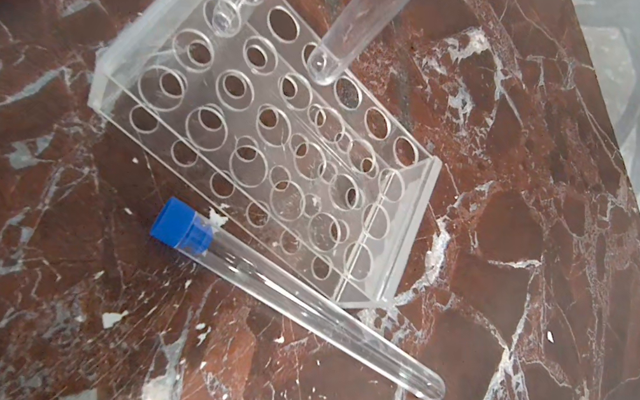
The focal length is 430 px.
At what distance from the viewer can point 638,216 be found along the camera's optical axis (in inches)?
16.03

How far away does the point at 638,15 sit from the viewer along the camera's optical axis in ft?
1.45

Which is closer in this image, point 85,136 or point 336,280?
point 85,136

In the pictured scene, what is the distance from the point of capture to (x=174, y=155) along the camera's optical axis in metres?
0.17

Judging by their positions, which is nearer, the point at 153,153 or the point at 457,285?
the point at 153,153

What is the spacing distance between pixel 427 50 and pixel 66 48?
206mm

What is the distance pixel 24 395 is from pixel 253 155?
0.11 m

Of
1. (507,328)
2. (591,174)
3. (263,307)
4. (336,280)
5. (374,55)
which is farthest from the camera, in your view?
(591,174)

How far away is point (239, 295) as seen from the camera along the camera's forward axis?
177 millimetres

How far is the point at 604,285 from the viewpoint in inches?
13.64

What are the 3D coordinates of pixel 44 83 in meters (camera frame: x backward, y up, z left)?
(-0.151, 0.039, 0.099)

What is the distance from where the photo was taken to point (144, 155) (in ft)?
0.54

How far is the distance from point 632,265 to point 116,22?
0.43 m

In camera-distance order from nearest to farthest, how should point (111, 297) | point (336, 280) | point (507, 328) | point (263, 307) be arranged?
point (111, 297) → point (263, 307) → point (336, 280) → point (507, 328)

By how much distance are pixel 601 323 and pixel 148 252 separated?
33.5 centimetres

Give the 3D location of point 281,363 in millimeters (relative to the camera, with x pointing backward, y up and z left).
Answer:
(-182, -65, 17)

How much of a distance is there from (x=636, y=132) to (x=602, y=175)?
0.13 m

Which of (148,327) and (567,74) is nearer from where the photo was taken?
(148,327)

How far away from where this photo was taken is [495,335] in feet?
0.86

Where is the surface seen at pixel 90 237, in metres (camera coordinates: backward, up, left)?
(-0.150, -0.012, 0.082)

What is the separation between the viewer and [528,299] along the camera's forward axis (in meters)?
0.29

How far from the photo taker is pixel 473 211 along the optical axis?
0.894 ft

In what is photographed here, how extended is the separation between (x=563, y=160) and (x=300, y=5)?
0.25 meters
